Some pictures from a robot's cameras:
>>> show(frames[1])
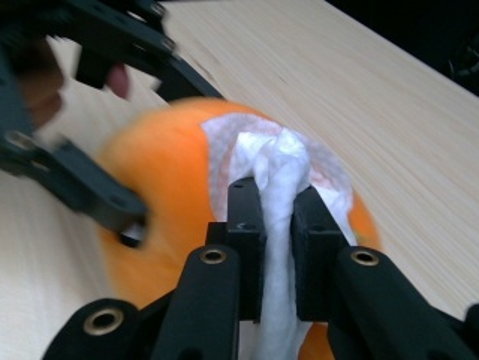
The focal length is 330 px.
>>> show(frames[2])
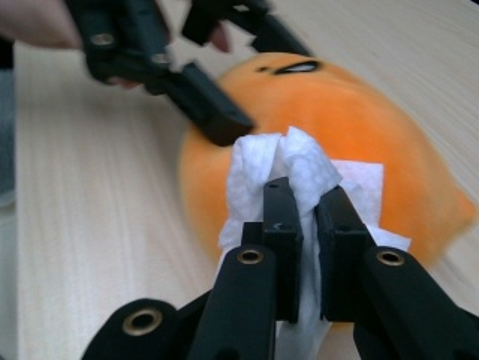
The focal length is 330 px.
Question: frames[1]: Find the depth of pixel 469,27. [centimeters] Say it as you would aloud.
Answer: One hundred thirty-one centimetres.

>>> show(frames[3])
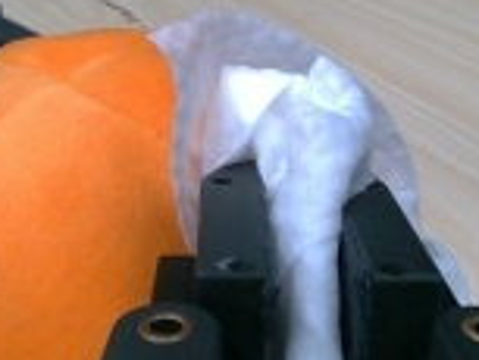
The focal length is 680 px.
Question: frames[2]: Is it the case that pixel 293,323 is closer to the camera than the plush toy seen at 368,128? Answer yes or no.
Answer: Yes.

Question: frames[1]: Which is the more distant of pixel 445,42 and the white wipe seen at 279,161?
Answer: Pixel 445,42.

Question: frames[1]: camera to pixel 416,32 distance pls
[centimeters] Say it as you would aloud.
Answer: One hundred thirty-eight centimetres.

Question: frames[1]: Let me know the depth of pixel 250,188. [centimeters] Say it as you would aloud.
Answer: Nine centimetres.

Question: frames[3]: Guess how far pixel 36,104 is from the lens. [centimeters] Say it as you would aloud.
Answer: Eleven centimetres.

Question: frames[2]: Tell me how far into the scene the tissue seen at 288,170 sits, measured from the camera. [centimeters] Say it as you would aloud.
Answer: Ten centimetres.

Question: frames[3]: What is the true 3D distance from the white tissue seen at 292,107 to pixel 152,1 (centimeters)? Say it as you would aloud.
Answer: Thirty-one centimetres.

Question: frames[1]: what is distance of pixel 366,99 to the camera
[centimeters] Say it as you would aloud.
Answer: Thirty-nine centimetres.

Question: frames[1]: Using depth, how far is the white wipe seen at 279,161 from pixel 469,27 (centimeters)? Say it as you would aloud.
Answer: One hundred sixty-three centimetres.

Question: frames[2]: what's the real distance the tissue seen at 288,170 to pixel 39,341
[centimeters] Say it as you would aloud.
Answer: Fifteen centimetres.

